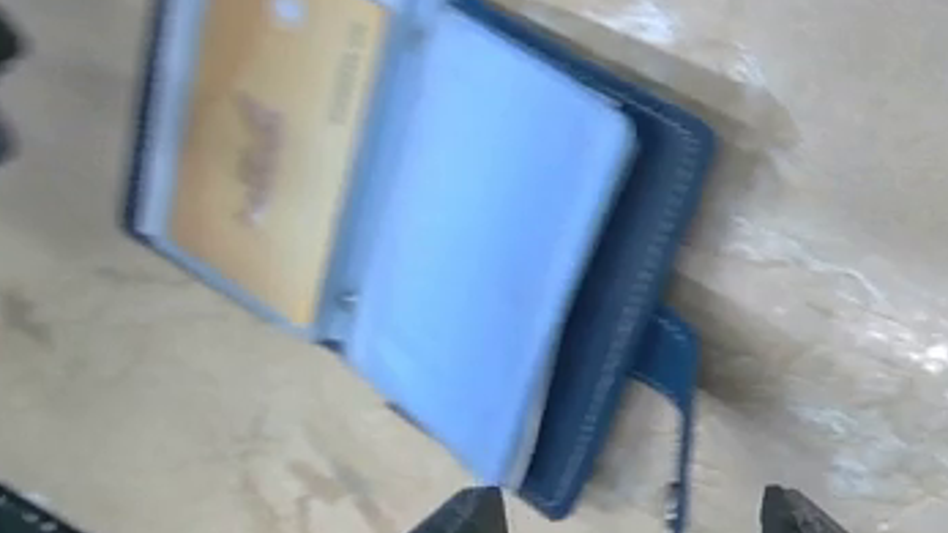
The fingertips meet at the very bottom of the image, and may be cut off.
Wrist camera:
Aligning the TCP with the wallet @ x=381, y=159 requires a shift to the left.
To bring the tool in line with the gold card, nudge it left.
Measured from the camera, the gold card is 0.253 meters away.
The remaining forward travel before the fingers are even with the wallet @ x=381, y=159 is 0.119 meters.
